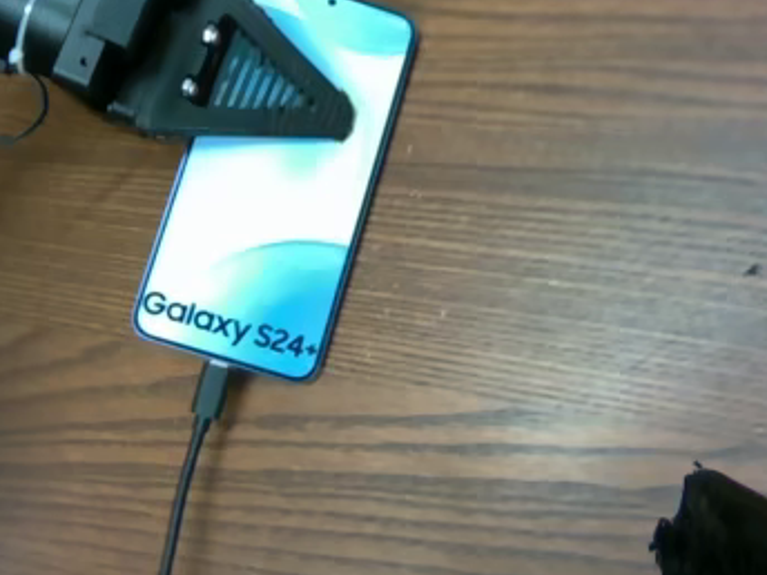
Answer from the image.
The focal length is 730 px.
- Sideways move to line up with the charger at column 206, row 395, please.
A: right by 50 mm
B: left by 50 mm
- B: left by 50 mm
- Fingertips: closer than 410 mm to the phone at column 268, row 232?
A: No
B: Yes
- B: Yes
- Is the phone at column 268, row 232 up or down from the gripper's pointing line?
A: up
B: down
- B: down
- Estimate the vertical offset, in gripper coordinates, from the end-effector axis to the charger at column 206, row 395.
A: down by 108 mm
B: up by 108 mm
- A: down by 108 mm
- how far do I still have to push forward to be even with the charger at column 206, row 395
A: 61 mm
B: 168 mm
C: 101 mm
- B: 168 mm
